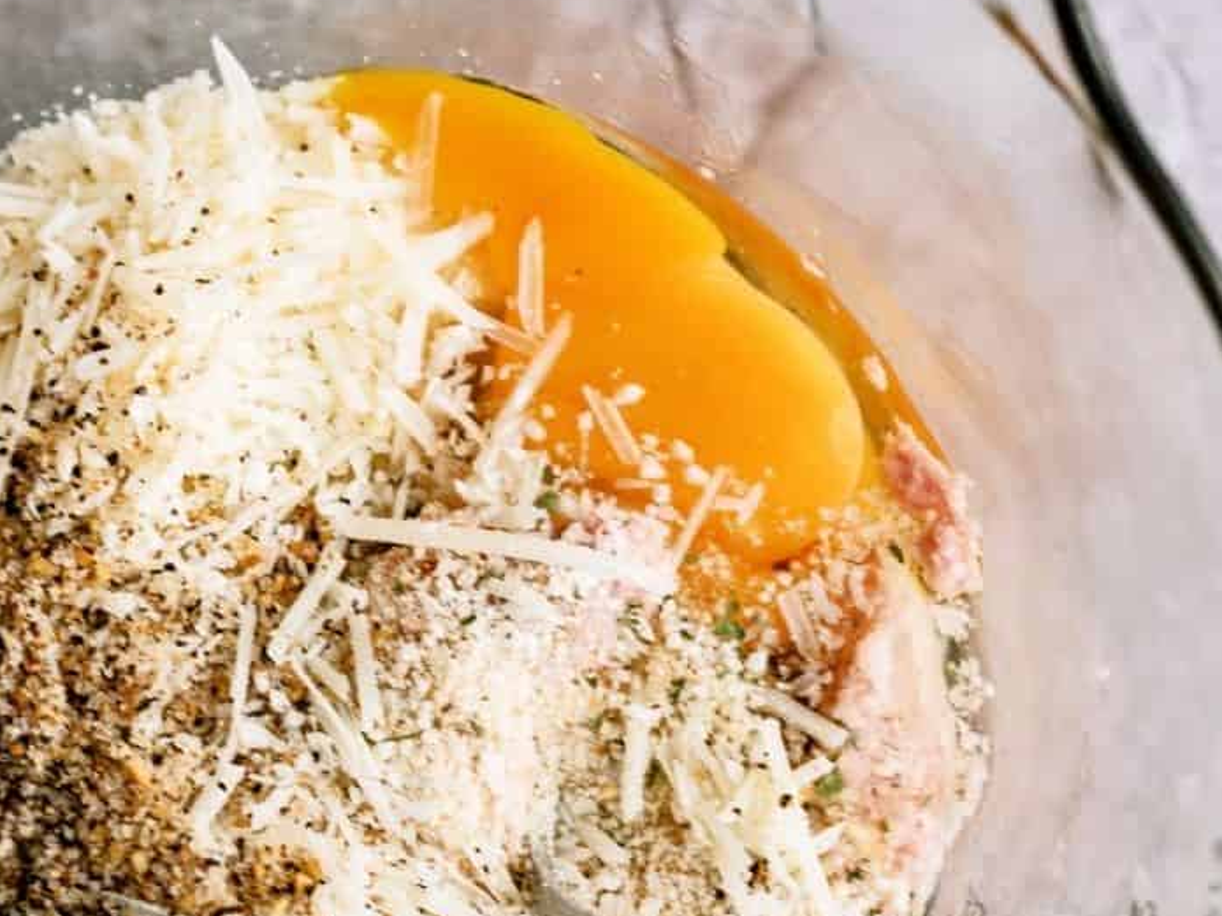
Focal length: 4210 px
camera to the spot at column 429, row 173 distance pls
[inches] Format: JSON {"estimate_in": 15.7}
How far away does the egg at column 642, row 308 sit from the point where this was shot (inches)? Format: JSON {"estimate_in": 15.5}
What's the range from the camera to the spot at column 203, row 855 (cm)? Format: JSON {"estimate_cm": 36.9}
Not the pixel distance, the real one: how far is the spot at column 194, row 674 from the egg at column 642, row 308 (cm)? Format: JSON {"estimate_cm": 5.5}
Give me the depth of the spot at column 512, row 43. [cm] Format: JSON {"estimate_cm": 42.3}
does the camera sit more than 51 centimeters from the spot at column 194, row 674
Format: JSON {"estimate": false}
